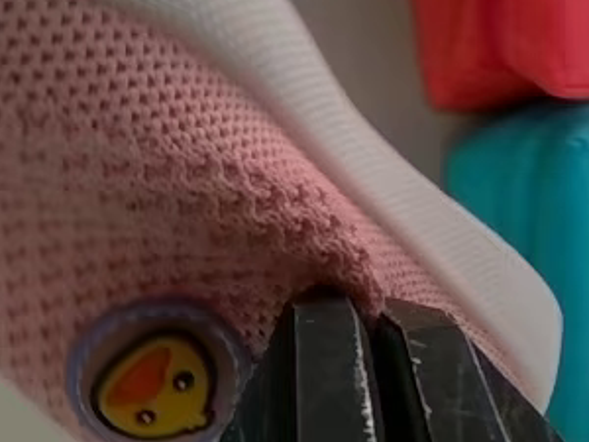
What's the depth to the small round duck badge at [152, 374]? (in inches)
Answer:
3.9
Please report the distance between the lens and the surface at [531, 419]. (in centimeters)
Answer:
7.2
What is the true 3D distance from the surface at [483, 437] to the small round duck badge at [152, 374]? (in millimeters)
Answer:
49
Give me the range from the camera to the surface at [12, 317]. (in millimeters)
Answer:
97
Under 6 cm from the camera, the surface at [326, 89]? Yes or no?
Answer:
No
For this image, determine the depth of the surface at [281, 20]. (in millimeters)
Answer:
112
